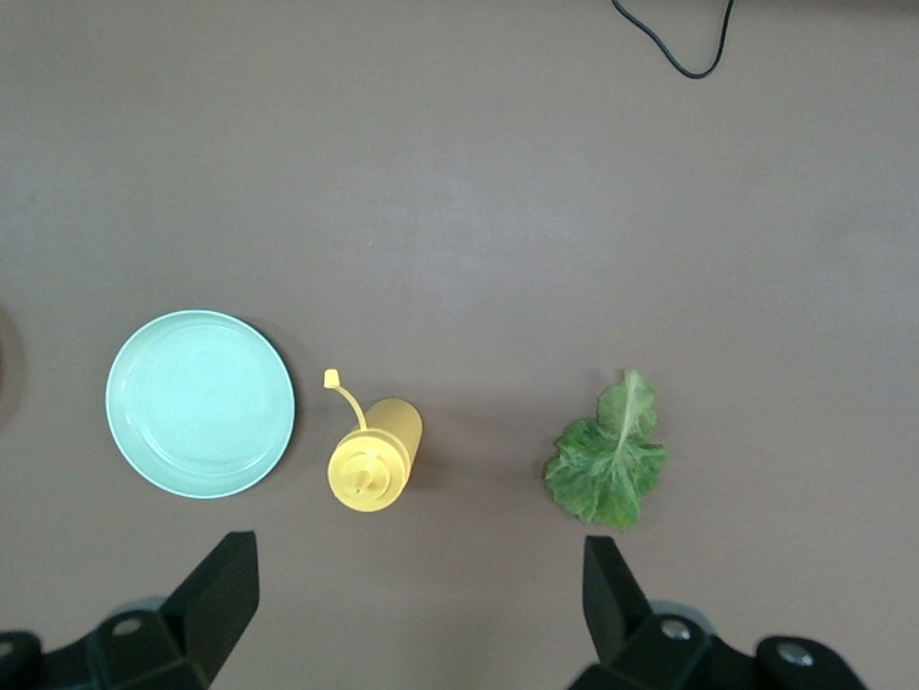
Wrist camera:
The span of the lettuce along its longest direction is 0.16 meters.
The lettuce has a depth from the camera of 0.58 meters.
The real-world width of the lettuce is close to 0.10 meters.
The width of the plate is 0.20 meters.
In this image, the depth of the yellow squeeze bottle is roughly 0.43 meters.
